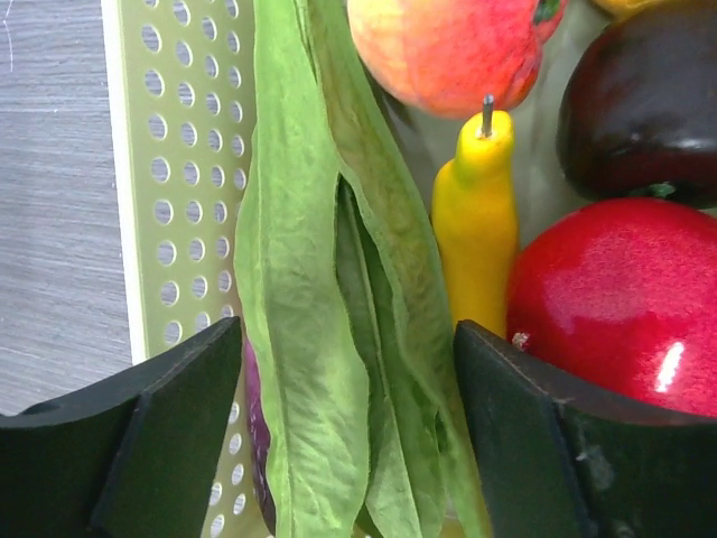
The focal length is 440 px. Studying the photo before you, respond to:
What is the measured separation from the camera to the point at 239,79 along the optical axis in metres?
0.187

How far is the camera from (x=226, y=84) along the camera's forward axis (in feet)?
0.590

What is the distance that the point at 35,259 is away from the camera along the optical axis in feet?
0.914

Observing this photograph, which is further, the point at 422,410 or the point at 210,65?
the point at 210,65

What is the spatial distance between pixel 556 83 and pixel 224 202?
14.0 cm

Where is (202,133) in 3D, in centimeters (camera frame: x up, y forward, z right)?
(5.4, 17.0, -5.8)

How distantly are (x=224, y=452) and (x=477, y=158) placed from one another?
0.158 metres

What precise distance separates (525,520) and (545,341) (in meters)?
0.052

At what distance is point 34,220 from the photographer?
10.79 inches

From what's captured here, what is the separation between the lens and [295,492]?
150mm

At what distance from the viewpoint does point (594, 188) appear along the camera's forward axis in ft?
0.444

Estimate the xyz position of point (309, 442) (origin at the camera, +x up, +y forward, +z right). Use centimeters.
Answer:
(-5.7, 14.9, -1.4)

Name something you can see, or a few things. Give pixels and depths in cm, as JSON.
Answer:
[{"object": "long green leaves", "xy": [297, 281], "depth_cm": 15.0}, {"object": "yellow pepper", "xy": [476, 224], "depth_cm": 13.6}, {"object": "pale green basket", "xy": [180, 168], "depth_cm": 16.1}]

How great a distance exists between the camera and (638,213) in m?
0.121

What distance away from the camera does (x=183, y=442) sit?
9.8 centimetres

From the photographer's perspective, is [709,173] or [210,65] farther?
[210,65]

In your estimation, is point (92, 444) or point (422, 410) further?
point (422, 410)
